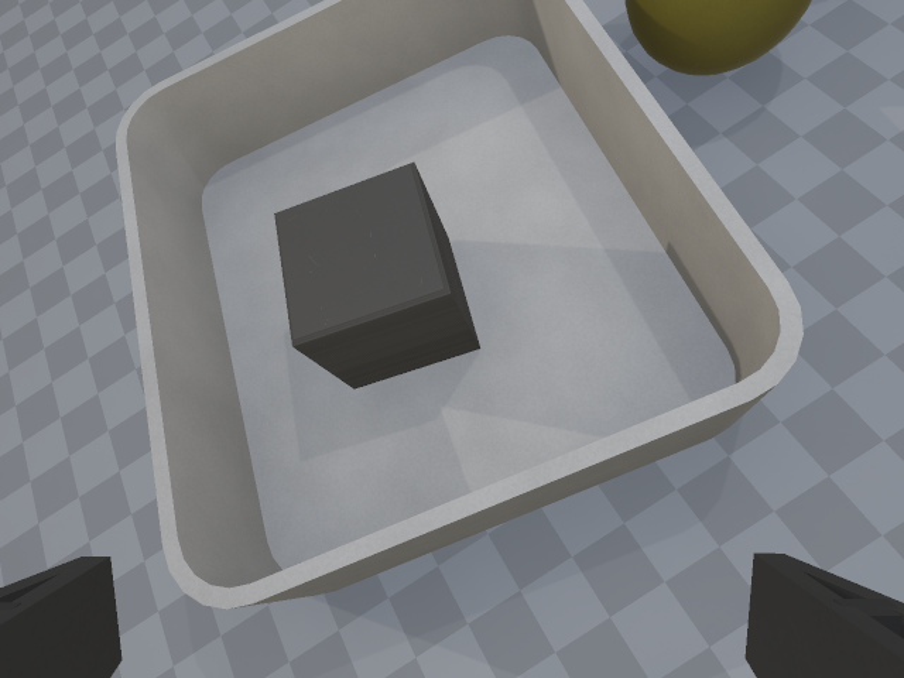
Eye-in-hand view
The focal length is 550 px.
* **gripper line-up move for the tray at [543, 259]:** 32 mm right; 47 mm up.
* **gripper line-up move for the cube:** 18 mm left; 42 mm up.
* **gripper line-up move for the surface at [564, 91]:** 43 mm right; 108 mm up.
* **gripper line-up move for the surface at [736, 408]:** 63 mm right; 17 mm up.
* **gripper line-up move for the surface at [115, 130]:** 158 mm left; 107 mm up.
